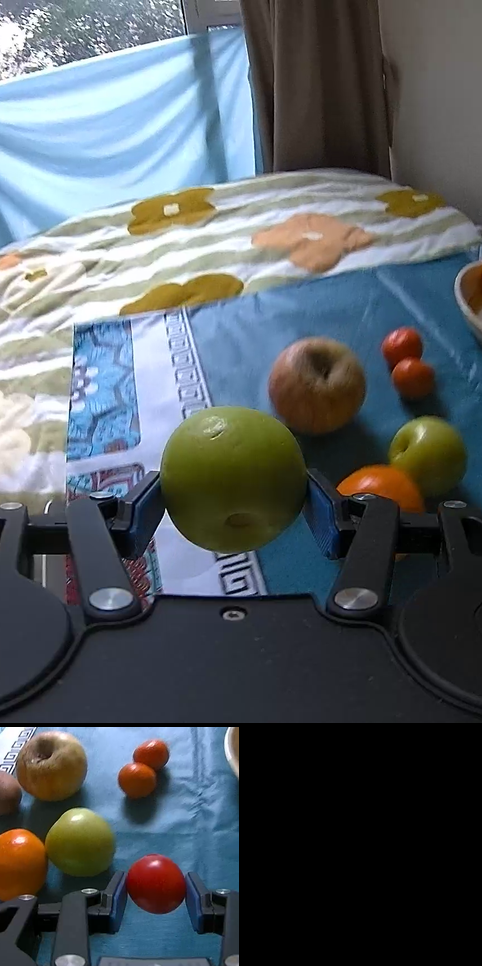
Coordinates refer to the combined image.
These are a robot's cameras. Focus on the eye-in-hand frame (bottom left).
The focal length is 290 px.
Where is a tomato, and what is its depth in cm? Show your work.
Location: (156, 883)
Opposite edges: (132, 900), (180, 869)
Size in the image = √((180 - 132)² + (900 - 869)²) = 57 px
Real size ≈ 2.7 cm
Depth = focal length · real size / size in the image = 290 · 2.7 / 57 = 13.7 cm
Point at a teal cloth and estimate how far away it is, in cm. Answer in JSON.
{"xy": [227, 824], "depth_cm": 26.0}
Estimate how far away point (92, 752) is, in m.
0.344
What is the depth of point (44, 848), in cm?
22.0
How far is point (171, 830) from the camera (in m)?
0.263
